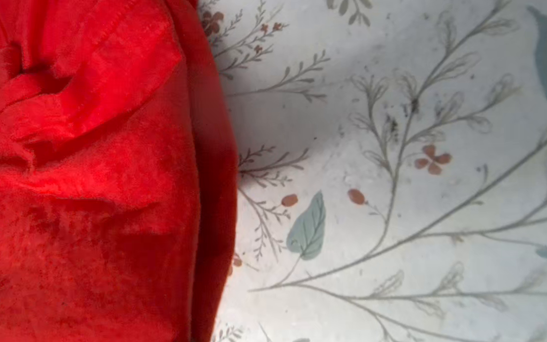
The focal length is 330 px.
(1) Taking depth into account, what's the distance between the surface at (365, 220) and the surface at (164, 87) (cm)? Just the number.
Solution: 11.5
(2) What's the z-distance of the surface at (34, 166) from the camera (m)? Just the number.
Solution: 0.180
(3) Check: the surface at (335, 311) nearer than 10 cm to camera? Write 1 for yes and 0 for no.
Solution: 0
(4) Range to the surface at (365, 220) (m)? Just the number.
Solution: 0.173
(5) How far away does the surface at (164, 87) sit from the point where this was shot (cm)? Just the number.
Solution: 16.3
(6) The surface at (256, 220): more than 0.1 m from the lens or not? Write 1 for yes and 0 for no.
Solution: 1
